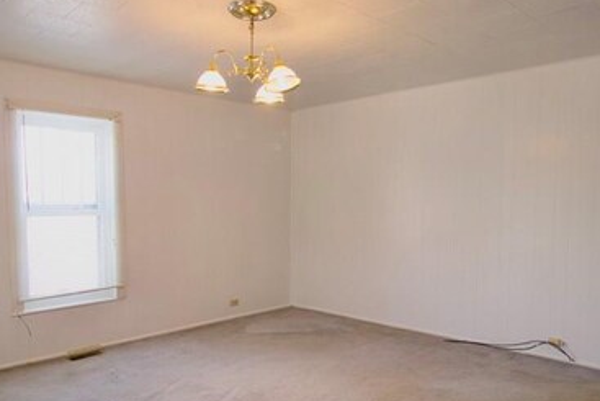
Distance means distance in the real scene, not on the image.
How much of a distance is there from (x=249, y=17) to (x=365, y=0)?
27.6 inches

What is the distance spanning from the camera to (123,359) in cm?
412

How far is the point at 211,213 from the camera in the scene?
545 centimetres

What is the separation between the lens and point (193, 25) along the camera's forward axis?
3.25 m

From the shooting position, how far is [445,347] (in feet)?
14.9

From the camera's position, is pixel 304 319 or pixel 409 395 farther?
pixel 304 319

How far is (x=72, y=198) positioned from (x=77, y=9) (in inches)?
78.4

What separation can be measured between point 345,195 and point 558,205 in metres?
2.30

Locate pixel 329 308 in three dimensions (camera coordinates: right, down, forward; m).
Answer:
(0.36, 1.36, 5.96)

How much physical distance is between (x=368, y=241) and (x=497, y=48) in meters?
2.50

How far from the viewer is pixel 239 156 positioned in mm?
5778

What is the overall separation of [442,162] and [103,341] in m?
3.77

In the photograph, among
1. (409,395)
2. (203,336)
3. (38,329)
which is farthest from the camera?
(203,336)

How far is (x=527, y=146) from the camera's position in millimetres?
4457

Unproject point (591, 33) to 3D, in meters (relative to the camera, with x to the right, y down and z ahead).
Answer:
(2.02, -1.14, 3.51)

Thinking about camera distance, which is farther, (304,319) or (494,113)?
(304,319)

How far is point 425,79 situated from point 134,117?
9.36 feet

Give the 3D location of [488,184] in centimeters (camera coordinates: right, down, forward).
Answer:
(179, -14, 469)

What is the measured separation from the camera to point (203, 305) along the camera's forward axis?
5346 mm

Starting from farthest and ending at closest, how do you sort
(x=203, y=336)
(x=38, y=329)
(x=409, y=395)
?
(x=203, y=336), (x=38, y=329), (x=409, y=395)

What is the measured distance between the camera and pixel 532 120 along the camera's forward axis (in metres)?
4.43

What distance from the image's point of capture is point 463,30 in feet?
11.3
